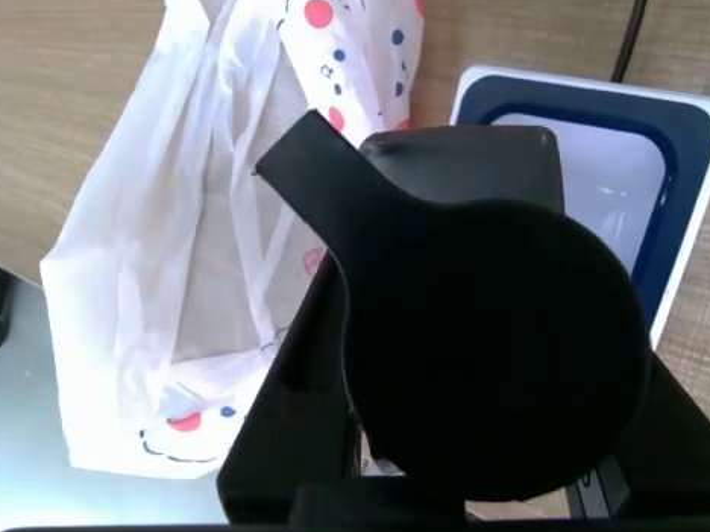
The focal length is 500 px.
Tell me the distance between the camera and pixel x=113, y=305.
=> Roughly 299 millimeters.
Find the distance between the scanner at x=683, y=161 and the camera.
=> Roughly 148 millimeters.
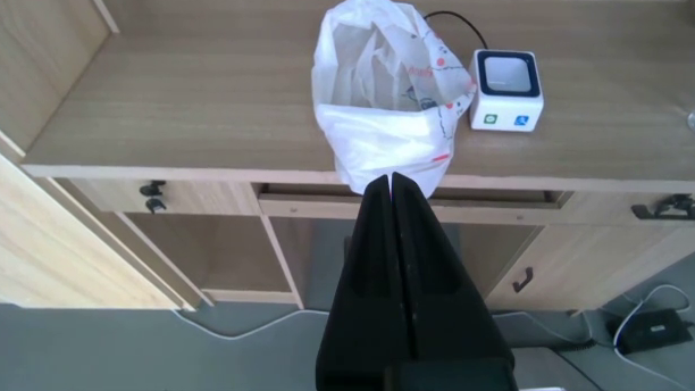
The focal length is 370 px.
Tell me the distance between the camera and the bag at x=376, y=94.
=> Roughly 585 millimeters.
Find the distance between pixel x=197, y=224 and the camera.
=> Roughly 967 millimeters.
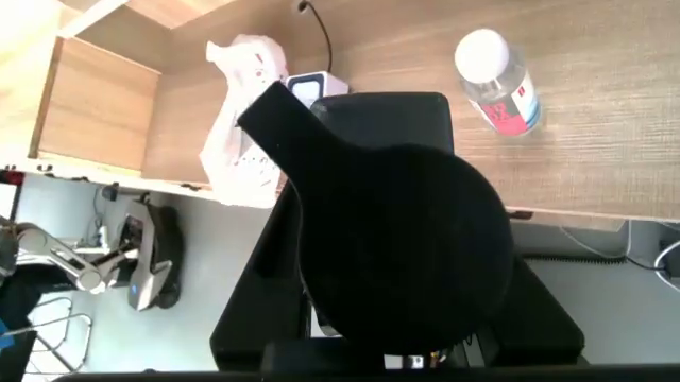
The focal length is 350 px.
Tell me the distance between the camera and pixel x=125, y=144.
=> Roughly 983 millimeters.
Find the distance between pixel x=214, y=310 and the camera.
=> Roughly 1780 millimeters.
